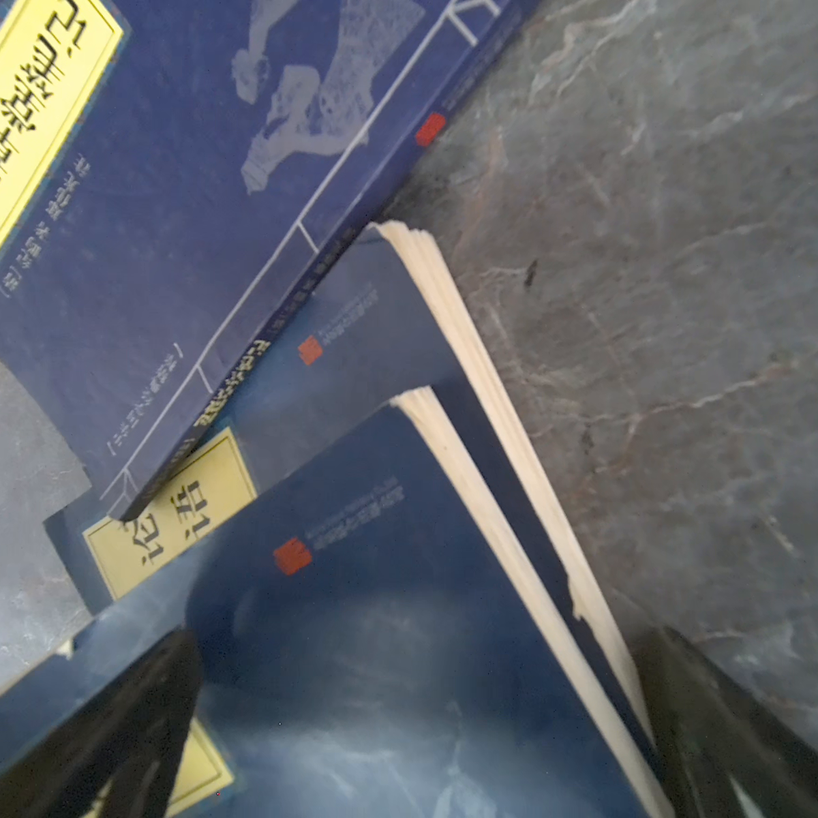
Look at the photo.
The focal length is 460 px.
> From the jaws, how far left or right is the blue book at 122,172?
Looks like 8.0 cm to the left.
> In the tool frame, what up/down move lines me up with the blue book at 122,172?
Go 8.2 cm up.
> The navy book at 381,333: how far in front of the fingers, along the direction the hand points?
Approximately 3.3 cm.
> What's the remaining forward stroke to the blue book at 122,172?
The blue book at 122,172: 7.8 cm.
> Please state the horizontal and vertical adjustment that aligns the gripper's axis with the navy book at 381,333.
Move the gripper 0.6 cm to the left and 5.4 cm up.
